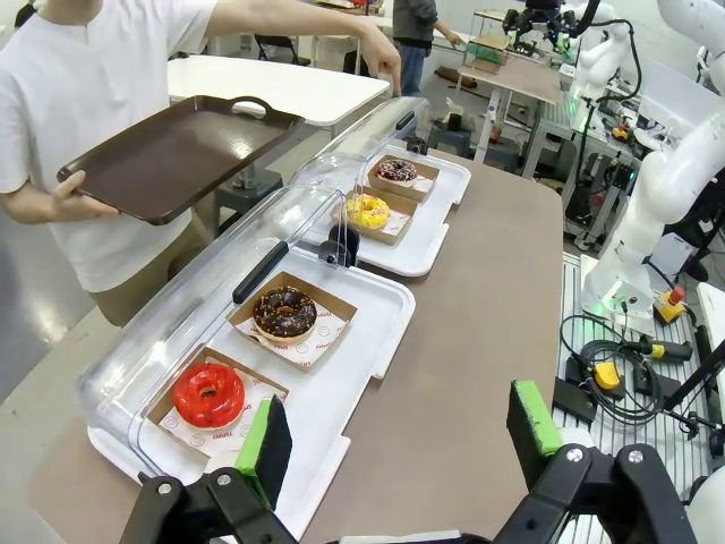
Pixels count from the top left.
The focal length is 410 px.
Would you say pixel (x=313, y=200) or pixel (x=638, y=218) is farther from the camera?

pixel (x=638, y=218)

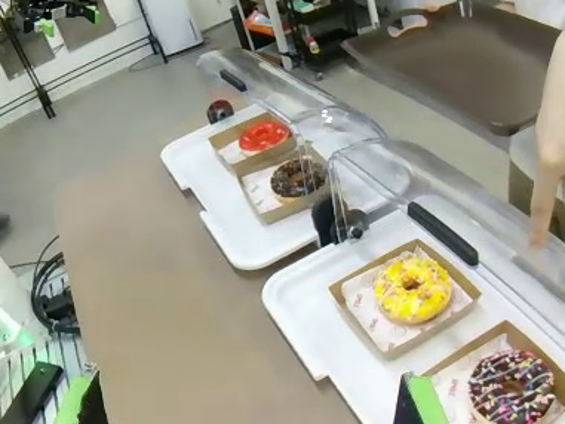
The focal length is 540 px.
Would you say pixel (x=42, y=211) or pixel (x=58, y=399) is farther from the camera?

pixel (x=42, y=211)

